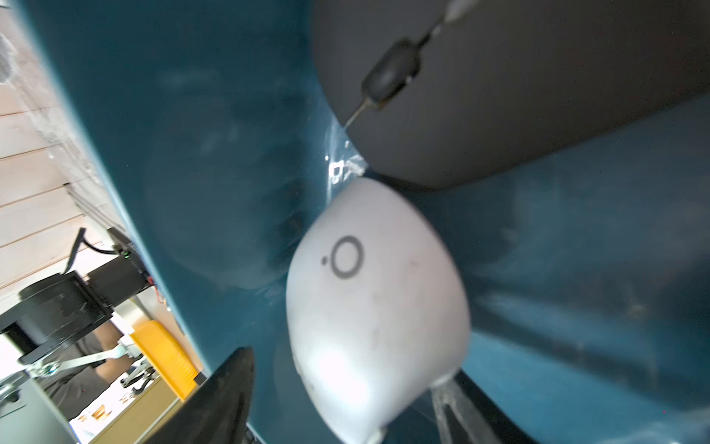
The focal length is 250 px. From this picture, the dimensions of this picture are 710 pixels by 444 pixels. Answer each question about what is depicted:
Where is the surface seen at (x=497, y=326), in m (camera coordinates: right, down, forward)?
(0.061, 0.039, 0.096)

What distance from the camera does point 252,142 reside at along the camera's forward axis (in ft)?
0.253

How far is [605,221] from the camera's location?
0.206 ft

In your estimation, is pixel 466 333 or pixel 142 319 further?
pixel 142 319

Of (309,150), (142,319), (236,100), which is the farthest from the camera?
(142,319)

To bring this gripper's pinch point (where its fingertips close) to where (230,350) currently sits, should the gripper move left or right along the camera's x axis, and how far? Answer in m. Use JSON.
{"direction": "left", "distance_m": 0.051}

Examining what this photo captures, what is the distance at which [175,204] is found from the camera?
67 millimetres

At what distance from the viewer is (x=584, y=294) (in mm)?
74

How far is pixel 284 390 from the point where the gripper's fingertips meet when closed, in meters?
0.057

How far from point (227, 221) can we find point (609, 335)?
0.407 feet

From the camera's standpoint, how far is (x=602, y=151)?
0.057 meters

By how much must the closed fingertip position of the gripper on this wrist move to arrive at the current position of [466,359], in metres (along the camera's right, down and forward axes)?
(0.057, 0.009, 0.018)

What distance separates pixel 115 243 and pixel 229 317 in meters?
0.496

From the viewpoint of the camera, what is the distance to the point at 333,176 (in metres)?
0.099

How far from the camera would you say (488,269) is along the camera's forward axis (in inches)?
3.39

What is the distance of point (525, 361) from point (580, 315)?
3.1 cm

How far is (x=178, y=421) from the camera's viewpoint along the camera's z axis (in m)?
0.061

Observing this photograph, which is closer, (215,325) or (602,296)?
(602,296)

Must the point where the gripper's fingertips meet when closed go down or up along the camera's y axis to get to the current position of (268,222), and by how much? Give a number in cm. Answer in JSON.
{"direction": "up", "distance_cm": 4.9}

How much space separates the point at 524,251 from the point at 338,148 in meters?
0.069

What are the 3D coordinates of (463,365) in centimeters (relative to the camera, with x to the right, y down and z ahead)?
(5.8, 6.4, 11.6)

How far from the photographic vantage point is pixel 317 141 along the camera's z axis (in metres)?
0.093

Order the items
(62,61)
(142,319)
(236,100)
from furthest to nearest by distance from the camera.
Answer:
(142,319)
(236,100)
(62,61)

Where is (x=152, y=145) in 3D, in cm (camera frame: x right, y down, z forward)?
(-4.3, -1.6, 5.7)

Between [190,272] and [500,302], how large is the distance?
10.8 cm

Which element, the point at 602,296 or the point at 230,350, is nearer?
the point at 602,296

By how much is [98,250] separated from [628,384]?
0.644 metres
